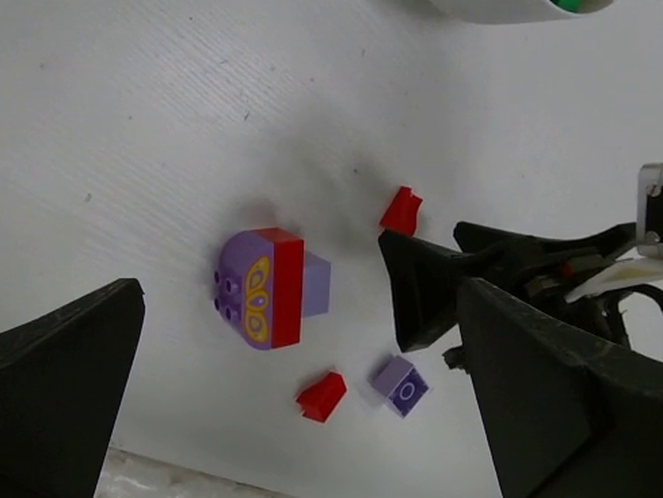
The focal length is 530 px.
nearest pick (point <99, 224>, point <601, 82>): point <99, 224>
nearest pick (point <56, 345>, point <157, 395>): point <56, 345>
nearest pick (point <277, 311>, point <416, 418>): point <277, 311>
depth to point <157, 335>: 11.7 inches
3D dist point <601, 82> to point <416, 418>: 13.3 inches
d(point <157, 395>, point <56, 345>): 8.6 inches
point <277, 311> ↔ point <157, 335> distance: 2.7 inches
